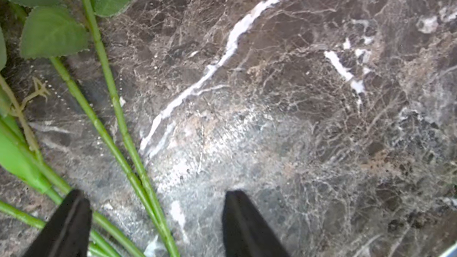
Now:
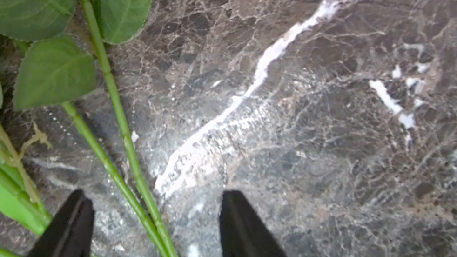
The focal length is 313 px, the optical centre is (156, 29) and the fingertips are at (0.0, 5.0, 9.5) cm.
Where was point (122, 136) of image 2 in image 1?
[110, 101]
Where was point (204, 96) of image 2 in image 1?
[183, 65]
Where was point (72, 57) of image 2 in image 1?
[68, 21]
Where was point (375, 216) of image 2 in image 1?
[335, 173]
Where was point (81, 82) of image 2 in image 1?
[76, 40]
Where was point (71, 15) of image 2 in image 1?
out of view
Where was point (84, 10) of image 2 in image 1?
out of view
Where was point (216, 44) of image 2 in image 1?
[193, 19]
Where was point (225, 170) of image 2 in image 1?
[203, 132]
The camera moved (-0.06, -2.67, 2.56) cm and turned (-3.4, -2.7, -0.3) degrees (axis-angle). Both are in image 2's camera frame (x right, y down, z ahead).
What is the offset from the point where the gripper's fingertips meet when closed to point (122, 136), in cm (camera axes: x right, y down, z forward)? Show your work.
In image 1: (110, 101)
Lens distortion: small
With the camera's turn undone = (110, 101) rotated by (3.4, 2.7, 0.3) degrees = (125, 81)
Disparity in y = 81 − 136 = -55 px
Pixels from centre = 81 − 29 = 52 px
Depth = (focal length × move down − pixels from centre × move ahead) ÷ disparity = (313 × (-2.67) − 52 × 2.56) ÷ (-55) = (-835.71 − 133.12) ÷ (-55) = -968.83 ÷ (-55) = 17.6 cm
Right of the camera ≈ -1.9 cm
Down from the camera ≈ 5.6 cm
From the fingertips = (right, down, depth) − fingertips = (-1.9, 5.6, 17.6) − (0.0, 5.0, 9.5) = (-1.9, 0.6, 8.1) cm
Between the fingers? no
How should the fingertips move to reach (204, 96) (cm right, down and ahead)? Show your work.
In image 1: (183, 65)
Lens distortion: small
With the camera's turn undone = (183, 65) rotated by (3.4, 2.7, 0.3) degrees = (198, 47)
Disparity in y = 47 − 96 = -49 px
Pixels from centre = 47 − 29 = 18 px
Depth = (focal length × move down − pixels from centre × move ahead) ÷ disparity = (313 × (-2.67) − 18 × 2.56) ÷ (-49) = (-835.71 − 46.08) ÷ (-49) = -881.79 ÷ (-49) = 18.0 cm
Right of the camera ≈ 2.7 cm
Down from the camera ≈ 3.6 cm
From the fingertips = (right, down, depth) − fingertips = (2.7, 3.6, 18.0) − (0.0, 5.0, 9.5) = (2.7, -1.4, 8.5) cm
Between the fingers? no
